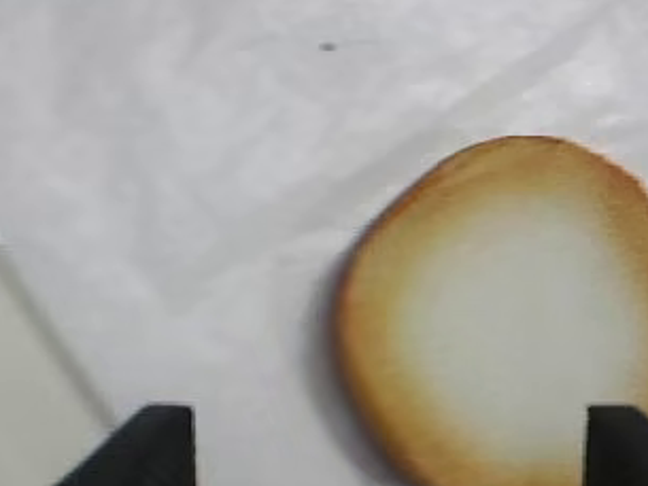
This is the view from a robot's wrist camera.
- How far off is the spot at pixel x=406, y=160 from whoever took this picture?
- 270 mm
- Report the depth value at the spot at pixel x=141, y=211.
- 254 mm
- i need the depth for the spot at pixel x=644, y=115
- 287 mm
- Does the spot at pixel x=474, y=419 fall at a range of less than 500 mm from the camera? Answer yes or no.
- yes
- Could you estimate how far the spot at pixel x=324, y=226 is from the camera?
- 264 mm
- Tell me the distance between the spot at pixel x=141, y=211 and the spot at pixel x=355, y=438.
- 78 mm
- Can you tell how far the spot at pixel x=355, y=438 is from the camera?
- 265 mm
